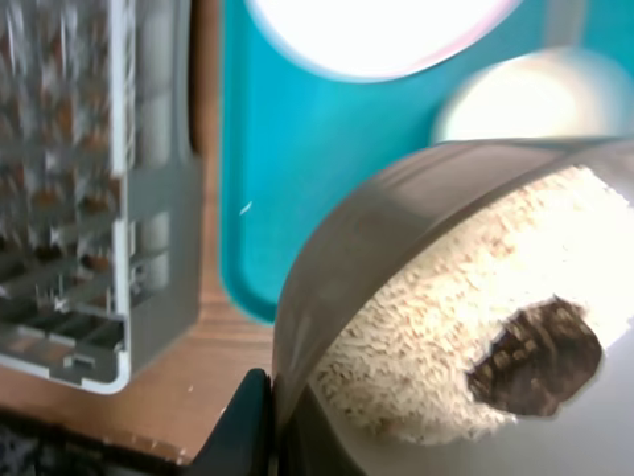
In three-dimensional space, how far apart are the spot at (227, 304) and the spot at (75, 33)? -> About 25.7cm.
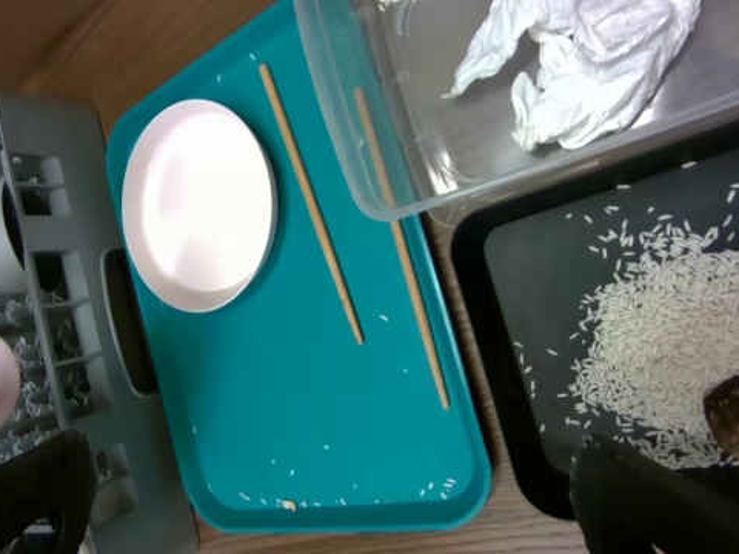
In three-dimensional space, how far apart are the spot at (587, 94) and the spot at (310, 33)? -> About 15.5cm.
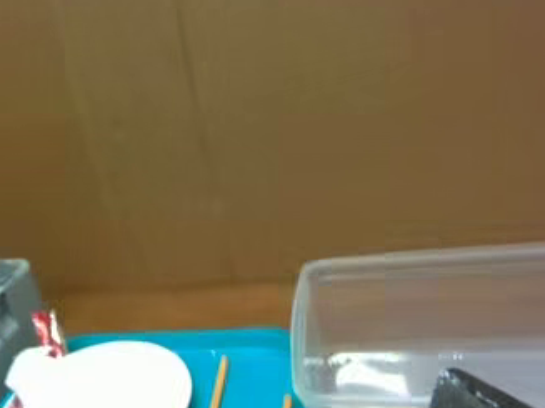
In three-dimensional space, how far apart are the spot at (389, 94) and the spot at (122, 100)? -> About 29.9cm.
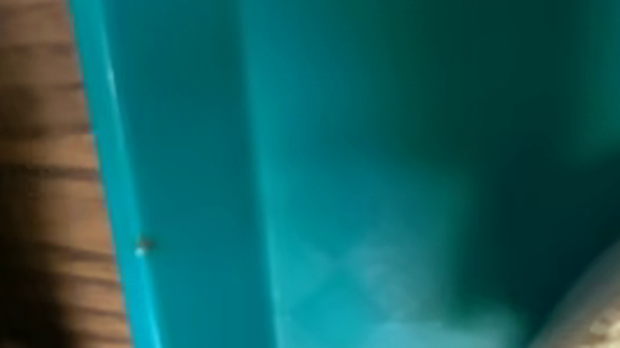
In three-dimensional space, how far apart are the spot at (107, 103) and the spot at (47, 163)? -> About 3.1cm.
